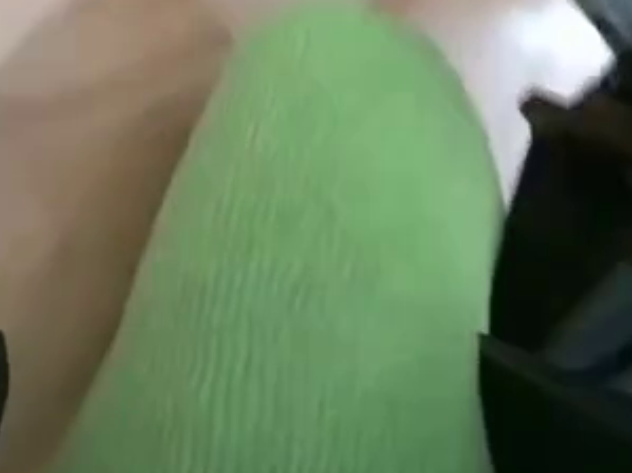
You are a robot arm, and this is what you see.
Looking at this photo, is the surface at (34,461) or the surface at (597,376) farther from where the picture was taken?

the surface at (597,376)

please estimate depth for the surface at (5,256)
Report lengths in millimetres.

107 millimetres

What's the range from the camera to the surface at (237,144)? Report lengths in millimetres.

107 millimetres

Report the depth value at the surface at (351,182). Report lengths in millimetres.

107 millimetres

